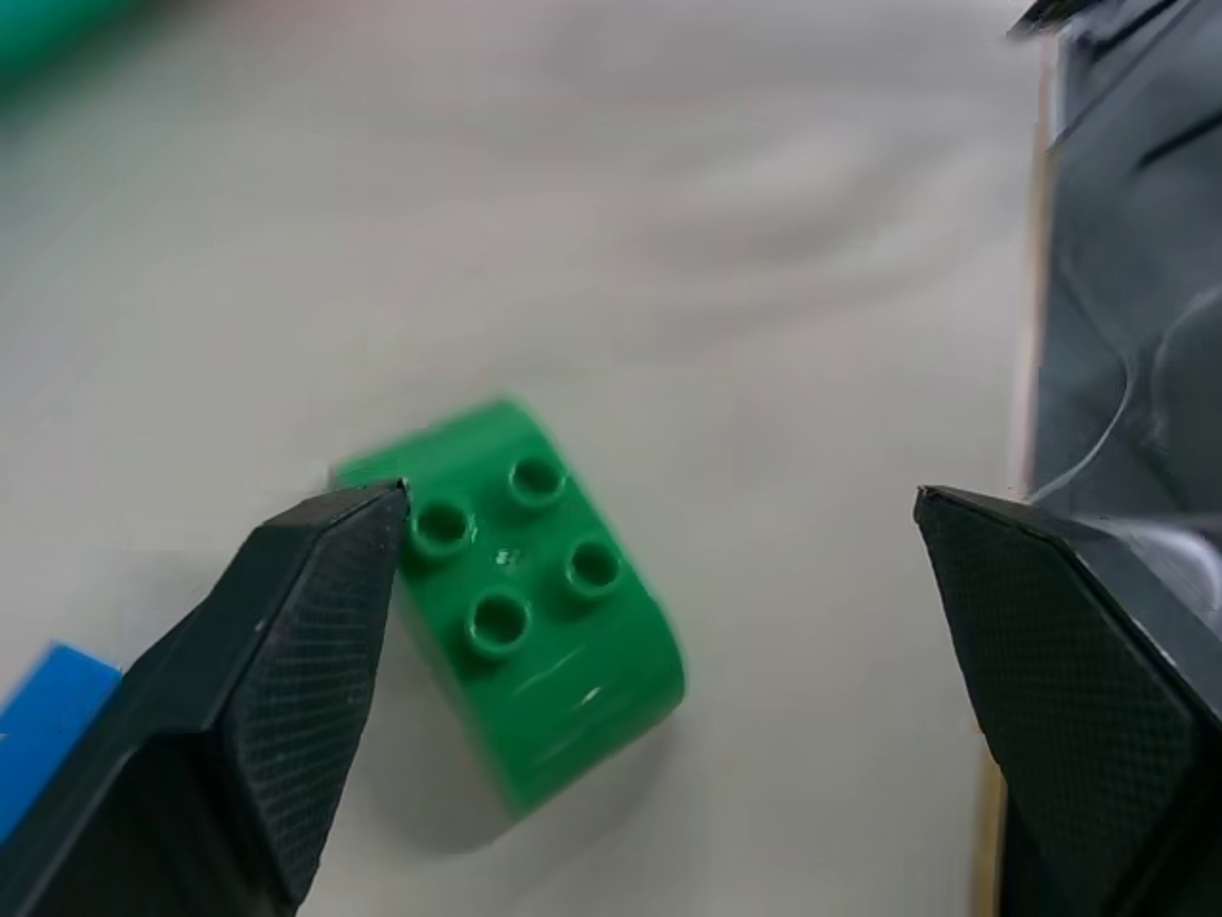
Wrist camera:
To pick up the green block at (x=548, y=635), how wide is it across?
1.2 in
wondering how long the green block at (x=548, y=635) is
2.3 in
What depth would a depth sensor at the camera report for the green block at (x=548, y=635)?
4.3 in
